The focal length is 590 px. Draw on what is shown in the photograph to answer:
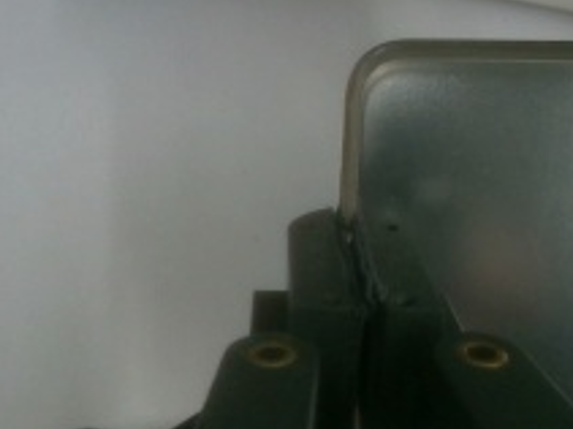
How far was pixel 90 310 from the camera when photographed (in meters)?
0.176

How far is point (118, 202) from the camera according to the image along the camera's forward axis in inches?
7.43

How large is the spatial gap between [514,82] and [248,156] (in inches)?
4.52

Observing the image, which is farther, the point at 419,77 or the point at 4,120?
the point at 4,120

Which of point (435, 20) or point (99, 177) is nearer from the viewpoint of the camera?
point (99, 177)

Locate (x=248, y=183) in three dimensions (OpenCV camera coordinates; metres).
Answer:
(-0.013, -0.011, 0.204)

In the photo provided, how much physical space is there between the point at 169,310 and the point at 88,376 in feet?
0.098

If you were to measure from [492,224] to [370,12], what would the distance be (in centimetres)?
16.2

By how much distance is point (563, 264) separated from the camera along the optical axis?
0.108 metres

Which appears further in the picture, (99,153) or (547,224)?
(99,153)

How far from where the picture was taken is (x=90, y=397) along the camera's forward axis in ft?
0.551

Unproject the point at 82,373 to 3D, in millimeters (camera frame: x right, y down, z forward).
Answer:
(-59, 46, 169)

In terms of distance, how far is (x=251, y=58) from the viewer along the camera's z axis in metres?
0.221

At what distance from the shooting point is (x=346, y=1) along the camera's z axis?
24.4cm

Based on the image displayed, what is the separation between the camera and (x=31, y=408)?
16.3cm

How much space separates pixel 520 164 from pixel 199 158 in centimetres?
11.9

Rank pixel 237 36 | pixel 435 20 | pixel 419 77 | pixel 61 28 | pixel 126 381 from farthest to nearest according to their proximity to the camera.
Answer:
pixel 435 20
pixel 237 36
pixel 61 28
pixel 126 381
pixel 419 77

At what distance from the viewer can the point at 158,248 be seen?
0.188 metres

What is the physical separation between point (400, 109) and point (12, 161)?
0.129 metres

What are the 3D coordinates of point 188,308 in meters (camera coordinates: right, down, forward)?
(-0.030, 0.029, 0.184)

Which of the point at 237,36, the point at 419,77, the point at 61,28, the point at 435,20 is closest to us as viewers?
the point at 419,77

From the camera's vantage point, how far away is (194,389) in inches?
6.96
